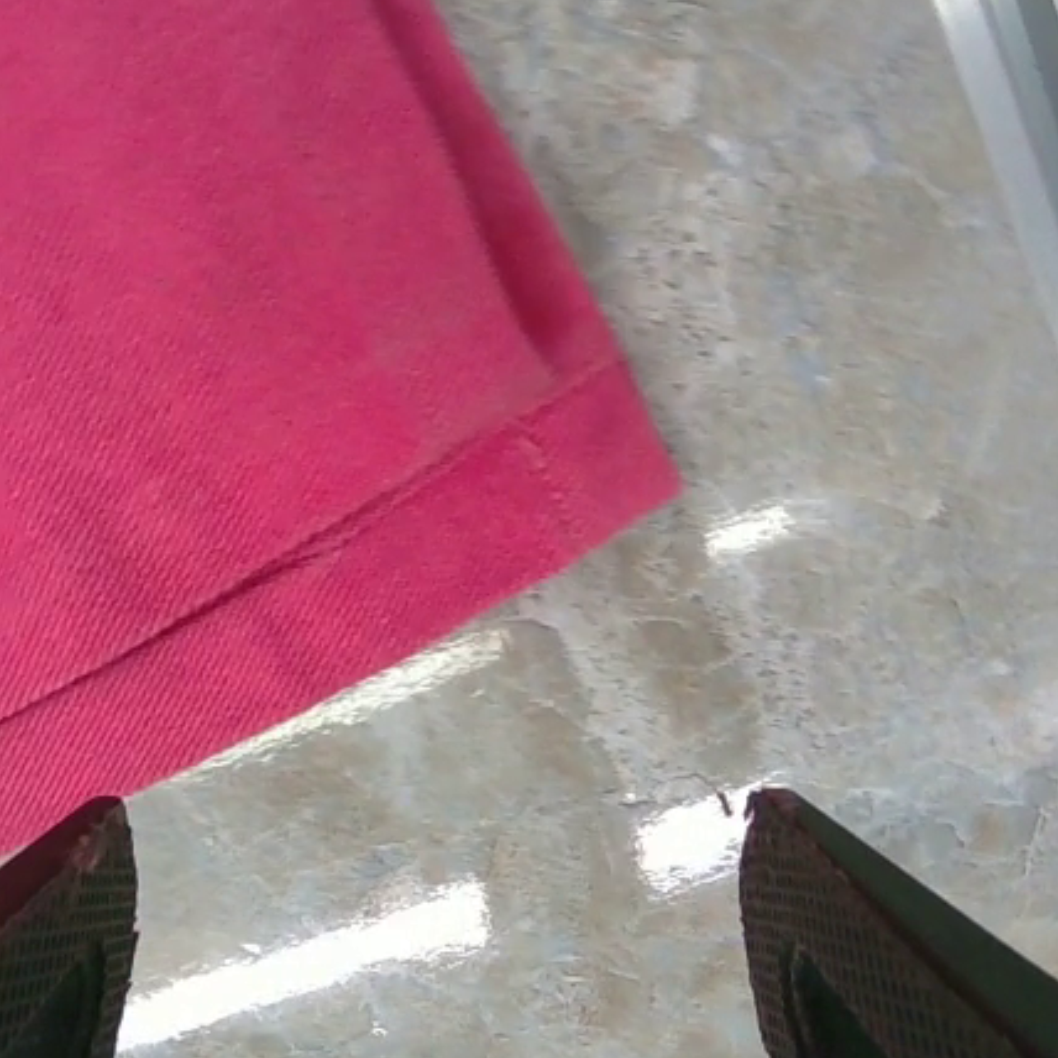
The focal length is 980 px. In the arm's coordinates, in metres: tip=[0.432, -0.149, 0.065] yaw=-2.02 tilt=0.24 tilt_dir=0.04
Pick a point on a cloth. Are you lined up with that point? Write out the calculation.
Cloth: at (117, 347)
Spot straight below the gripper: (476, 631)
Gap right in the picture ≈ -0.051 m
Gap up in the picture ≈ 0.044 m
Picture right, in the arm's axes = (cos(yaw), sin(yaw)) = (cos(-2.02), sin(-2.02)) = (-0.434, -0.901)
Picture up, in the arm's axes = (-sin(yaw), cos(yaw)) = (0.901, -0.434)
Move = gap right × picture right + gap up × picture up = -0.051 × (-0.434, -0.901) + 0.044 × (0.901, -0.434) = (0.062, 0.027) m
Goal = tip + move = (0.432, -0.149) + (0.062, 0.027) = (0.494, -0.122) m
Distance to move = √(0.062² + 0.027²) = 0.068 m
Lined up (within 0.02 m)? 0.068 ≥ 0.02, so no
